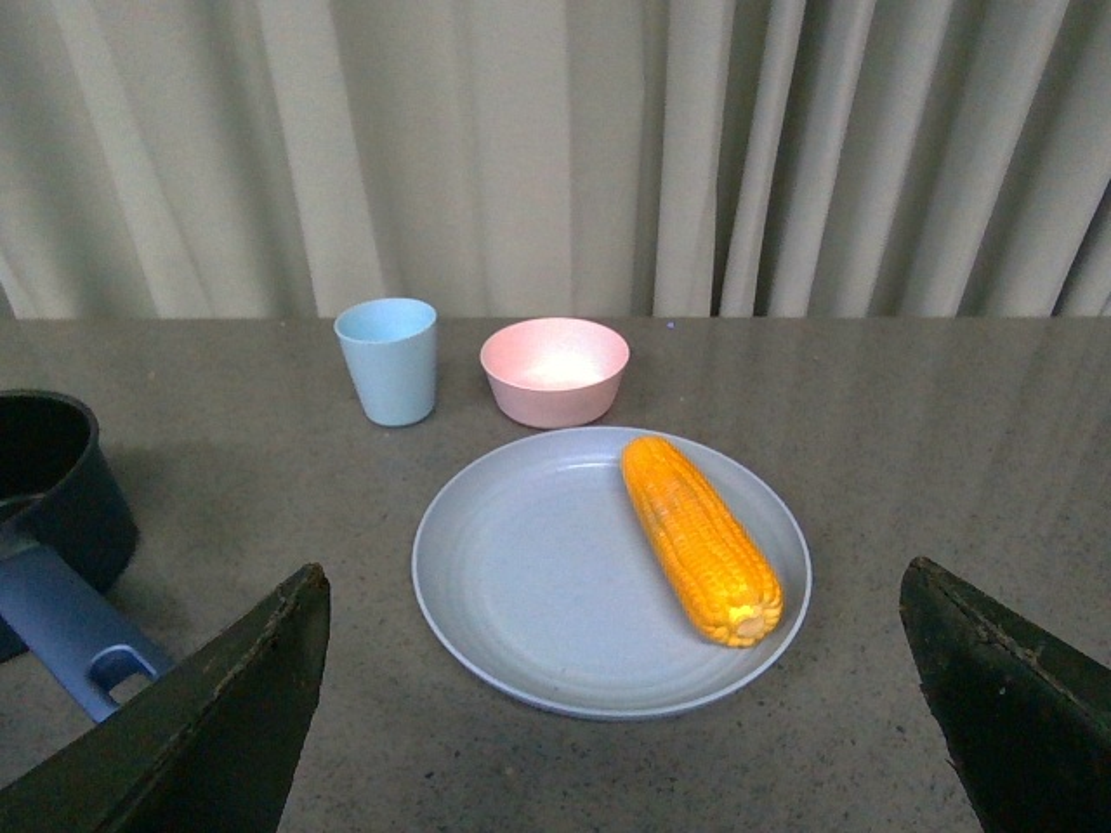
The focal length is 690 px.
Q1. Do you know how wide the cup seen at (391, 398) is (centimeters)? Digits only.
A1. 6.5

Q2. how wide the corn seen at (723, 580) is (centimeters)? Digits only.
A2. 4.8

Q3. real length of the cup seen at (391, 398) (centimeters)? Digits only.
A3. 10.3

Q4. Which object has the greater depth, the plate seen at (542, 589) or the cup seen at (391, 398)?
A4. cup

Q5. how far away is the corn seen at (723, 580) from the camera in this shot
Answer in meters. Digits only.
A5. 0.347

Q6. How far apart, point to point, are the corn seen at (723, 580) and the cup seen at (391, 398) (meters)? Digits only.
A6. 0.294

